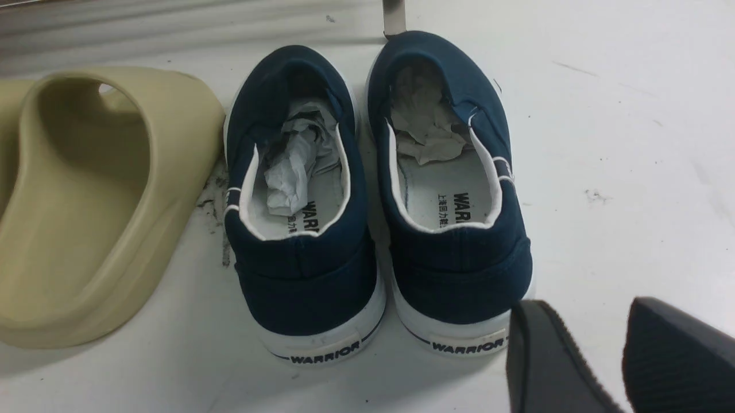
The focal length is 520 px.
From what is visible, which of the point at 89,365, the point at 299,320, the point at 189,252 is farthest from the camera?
the point at 189,252

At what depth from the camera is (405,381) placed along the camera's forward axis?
24.0 cm

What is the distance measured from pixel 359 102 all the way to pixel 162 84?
145 millimetres

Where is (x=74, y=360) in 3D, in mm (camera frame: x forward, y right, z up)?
(268, -156, -74)

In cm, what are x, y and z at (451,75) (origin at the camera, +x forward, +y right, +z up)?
(28.1, 3.9, 7.6)

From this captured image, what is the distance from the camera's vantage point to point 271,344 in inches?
9.59

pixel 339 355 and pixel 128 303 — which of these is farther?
pixel 128 303

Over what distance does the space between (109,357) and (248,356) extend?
2.89 inches

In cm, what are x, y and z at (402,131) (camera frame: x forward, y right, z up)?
(31.5, 1.4, 5.2)

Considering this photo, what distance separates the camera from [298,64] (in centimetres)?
29.2

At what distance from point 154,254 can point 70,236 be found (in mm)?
54

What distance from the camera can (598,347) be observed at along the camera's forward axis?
9.49 inches

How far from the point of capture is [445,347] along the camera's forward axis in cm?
23.8

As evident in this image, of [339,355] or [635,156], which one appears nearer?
[339,355]

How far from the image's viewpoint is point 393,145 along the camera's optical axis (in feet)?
0.861

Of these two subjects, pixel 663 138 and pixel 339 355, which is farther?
pixel 663 138

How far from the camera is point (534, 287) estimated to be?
26.6cm

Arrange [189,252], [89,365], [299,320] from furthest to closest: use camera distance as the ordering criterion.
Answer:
[189,252] > [89,365] > [299,320]

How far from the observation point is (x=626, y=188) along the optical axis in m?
0.314

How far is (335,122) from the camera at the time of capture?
0.965ft

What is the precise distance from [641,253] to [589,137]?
0.343 feet

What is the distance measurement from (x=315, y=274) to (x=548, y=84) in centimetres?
28.2

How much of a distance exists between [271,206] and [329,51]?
24.9 centimetres
